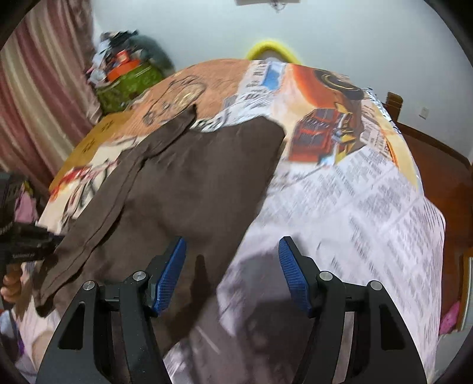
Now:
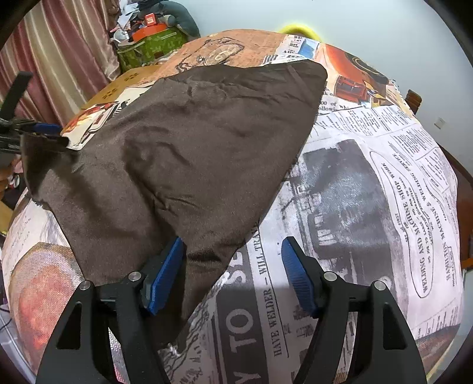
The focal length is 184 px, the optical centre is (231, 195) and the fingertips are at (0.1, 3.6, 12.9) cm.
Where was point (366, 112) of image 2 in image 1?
[326, 174]
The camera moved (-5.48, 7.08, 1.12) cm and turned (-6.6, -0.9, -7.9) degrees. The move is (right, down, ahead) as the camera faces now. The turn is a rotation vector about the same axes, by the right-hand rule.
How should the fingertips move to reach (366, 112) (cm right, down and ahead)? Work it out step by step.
Match in image 1: (326, 174)
Lens distortion: too large to triangulate
Depth by eye: about 15.5 cm
Right of the camera: about 16.0 cm
Down from the camera: about -9.9 cm
From the fingertips = (right, down, depth) - fingertips = (16.0, -9.9, 15.5) - (0.1, 3.6, 12.9) = (15.9, -13.5, 2.6) cm
Between the fingers? no
